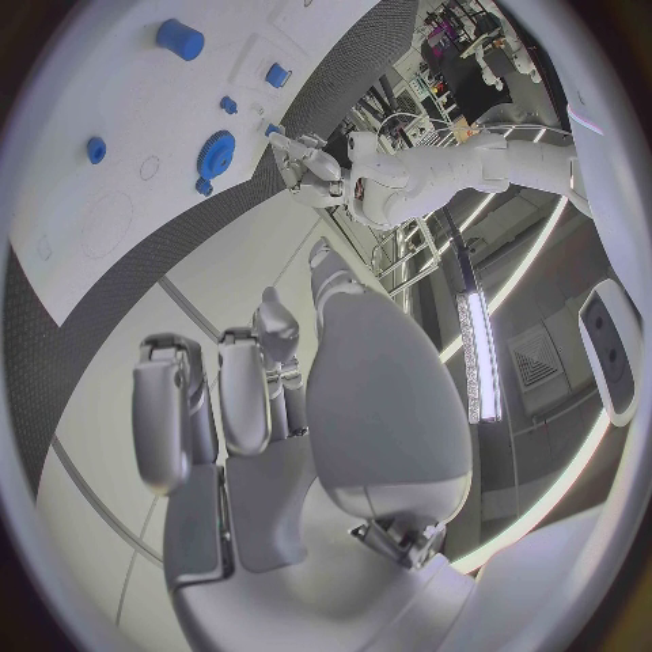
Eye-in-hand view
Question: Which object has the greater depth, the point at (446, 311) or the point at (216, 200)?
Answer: Measured from the camera, the farther of the point at (446, 311) and the point at (216, 200) is the point at (446, 311).

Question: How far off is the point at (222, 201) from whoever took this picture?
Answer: From the look of it, the point at (222, 201) is 31.4cm from the camera.

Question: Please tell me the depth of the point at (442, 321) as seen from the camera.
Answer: The point at (442, 321) sits 242.9cm from the camera.

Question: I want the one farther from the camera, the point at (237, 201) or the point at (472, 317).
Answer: From the camera's viewpoint, the farther of the point at (237, 201) and the point at (472, 317) is the point at (472, 317).

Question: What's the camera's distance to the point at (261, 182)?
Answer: The range from the camera to the point at (261, 182) is 41.4cm.

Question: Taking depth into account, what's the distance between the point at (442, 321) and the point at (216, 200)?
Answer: The real-world distance between the point at (442, 321) and the point at (216, 200) is approximately 295.3cm.

